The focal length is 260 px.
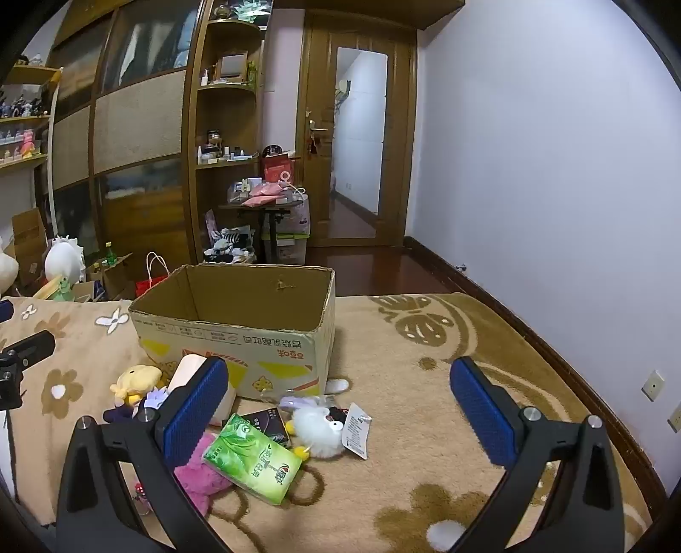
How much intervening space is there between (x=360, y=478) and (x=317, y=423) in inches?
2.76

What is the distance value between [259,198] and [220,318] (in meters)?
0.84

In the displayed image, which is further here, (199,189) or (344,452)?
(199,189)

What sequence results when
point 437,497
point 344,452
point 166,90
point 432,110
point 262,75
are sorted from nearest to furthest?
point 437,497, point 344,452, point 166,90, point 262,75, point 432,110

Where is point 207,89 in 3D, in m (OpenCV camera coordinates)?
(-0.669, -0.975, 0.935)

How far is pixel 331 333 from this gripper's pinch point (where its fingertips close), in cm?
21.2

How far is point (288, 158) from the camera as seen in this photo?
1566 millimetres

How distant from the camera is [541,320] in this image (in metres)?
0.93

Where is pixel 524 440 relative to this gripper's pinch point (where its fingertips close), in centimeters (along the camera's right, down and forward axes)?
(5.2, 0.9, -7.8)

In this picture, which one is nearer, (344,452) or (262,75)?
(344,452)

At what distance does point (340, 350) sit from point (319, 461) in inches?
6.90

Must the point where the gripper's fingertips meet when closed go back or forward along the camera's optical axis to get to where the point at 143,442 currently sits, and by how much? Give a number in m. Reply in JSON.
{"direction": "back", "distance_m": 0.083}

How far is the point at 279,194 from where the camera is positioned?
1149 mm

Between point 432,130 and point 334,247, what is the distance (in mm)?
1236

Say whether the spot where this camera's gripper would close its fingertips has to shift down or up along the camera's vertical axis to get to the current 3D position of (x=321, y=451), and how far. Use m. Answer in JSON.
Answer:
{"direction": "down", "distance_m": 0.119}

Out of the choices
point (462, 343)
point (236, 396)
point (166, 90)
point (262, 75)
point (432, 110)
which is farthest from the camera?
point (432, 110)

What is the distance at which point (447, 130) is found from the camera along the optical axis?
147.0 cm

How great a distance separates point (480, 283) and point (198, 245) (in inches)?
62.92

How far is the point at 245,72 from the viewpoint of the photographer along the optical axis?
107.2cm

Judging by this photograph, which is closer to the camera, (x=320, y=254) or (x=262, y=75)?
(x=262, y=75)

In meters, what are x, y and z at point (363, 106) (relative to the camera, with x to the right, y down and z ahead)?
(0.179, -1.349, 1.678)

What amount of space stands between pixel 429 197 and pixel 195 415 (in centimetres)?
203.6

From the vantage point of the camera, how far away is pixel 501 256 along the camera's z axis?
118.8cm

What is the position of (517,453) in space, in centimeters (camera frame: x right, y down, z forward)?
(5.0, 4.8, 4.9)

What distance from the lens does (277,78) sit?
1.42 m

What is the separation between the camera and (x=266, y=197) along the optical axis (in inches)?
43.73

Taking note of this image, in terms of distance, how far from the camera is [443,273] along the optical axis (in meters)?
1.71
